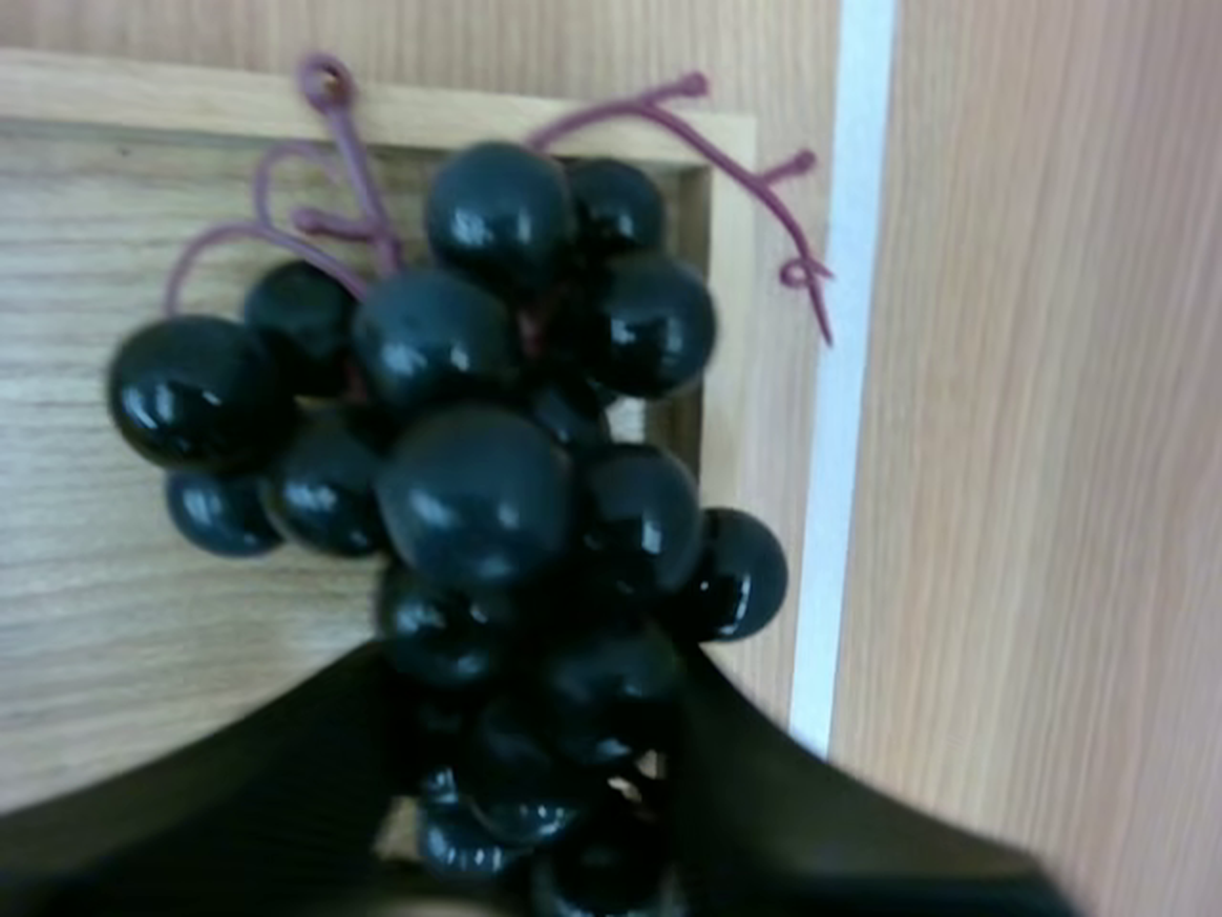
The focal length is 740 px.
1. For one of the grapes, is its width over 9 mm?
yes
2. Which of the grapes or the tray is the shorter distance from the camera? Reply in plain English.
The grapes are nearer the lens.
